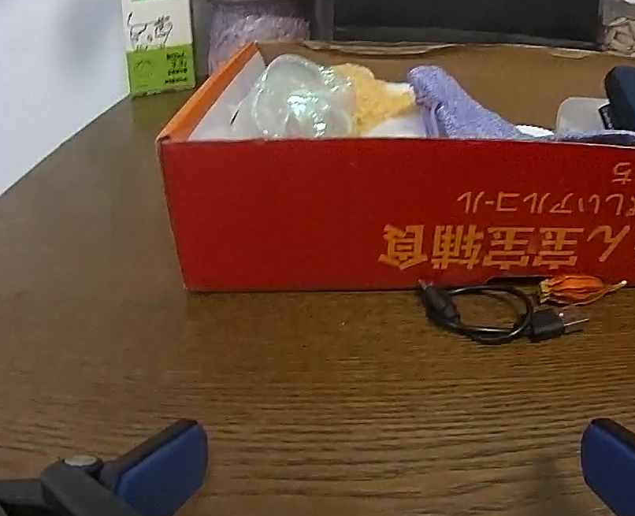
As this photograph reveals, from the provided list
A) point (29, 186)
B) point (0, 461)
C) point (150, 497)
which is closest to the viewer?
point (150, 497)

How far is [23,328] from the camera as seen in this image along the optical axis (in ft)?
0.816

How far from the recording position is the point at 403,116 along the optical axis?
312mm

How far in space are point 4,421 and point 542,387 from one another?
204 mm

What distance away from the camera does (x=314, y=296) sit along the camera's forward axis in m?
0.259

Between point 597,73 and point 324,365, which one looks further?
point 597,73

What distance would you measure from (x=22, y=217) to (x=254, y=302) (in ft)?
0.657

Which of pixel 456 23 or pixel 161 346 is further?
pixel 456 23

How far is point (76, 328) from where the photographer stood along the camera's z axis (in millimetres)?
248

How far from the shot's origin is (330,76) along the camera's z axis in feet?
0.864

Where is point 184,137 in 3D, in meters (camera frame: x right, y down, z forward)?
(-0.057, -0.051, 0.244)

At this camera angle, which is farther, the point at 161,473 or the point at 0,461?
the point at 0,461

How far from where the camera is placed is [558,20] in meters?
0.507

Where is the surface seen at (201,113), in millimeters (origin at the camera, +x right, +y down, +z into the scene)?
(-56, -68, 270)

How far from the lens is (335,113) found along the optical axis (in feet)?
0.838

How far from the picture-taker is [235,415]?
19.9 cm

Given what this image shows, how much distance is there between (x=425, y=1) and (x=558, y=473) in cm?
47.7

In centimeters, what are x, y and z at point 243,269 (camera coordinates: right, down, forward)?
(-3.2, 0.5, 25.4)

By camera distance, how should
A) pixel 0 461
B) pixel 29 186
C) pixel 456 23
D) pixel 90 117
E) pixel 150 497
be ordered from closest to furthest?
pixel 150 497, pixel 0 461, pixel 29 186, pixel 456 23, pixel 90 117

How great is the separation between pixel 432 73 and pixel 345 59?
15.7cm

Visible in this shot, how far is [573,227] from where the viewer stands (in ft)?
0.762

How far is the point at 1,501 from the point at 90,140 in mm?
449

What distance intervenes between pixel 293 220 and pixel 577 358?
127 millimetres
